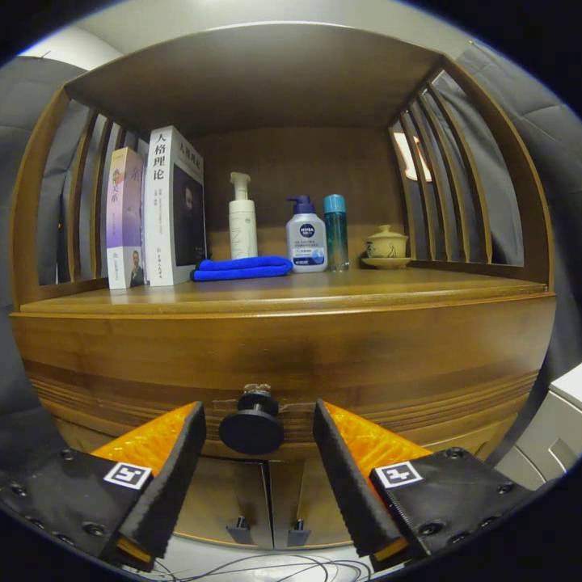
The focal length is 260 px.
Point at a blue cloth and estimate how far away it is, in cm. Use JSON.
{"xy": [252, 267], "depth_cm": 34.8}
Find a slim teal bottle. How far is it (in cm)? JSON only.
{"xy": [335, 219], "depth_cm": 38.7}
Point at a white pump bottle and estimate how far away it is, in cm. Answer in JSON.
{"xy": [242, 207], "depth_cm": 39.0}
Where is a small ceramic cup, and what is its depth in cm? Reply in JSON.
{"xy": [385, 245], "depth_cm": 38.5}
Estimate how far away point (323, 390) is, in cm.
16.8
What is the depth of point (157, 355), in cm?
17.5
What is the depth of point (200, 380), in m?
0.17
